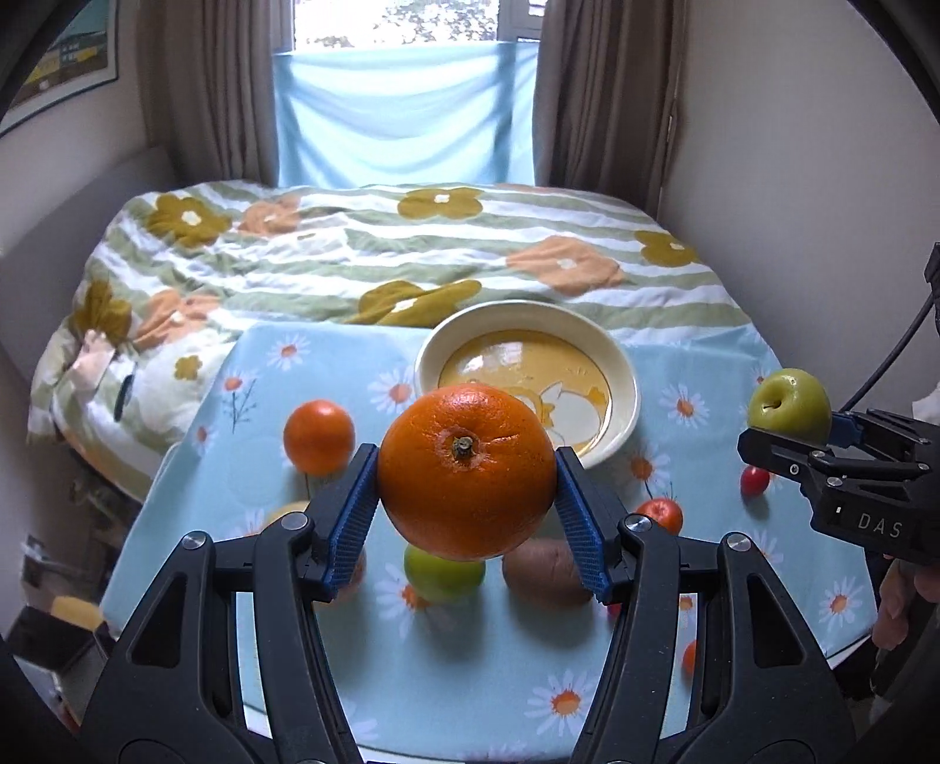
To stack the mandarin near (x=318, y=431) on top of the large orange near (x=468, y=460), which way across the picture must the mandarin near (x=318, y=431) be moved, left or right?
right
Sweeping the large orange near (x=468, y=460) closer to the mandarin near (x=318, y=431): fingers go on which side of the large orange near (x=468, y=460), left or right, in the camera view?
right
